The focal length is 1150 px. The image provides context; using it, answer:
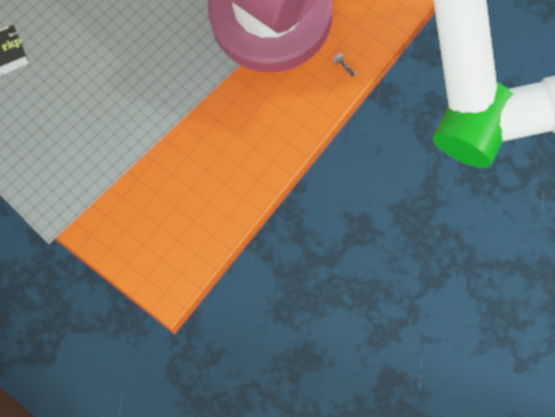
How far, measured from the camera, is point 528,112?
3.527ft

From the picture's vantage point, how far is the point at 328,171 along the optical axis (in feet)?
7.11

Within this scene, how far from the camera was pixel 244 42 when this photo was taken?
4.179ft

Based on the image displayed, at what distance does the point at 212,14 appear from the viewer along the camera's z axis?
50.62 inches

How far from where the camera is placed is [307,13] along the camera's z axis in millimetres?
1278

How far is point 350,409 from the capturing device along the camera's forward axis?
2044 millimetres

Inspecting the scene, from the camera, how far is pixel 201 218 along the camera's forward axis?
1261 mm

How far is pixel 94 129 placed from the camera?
4.253ft
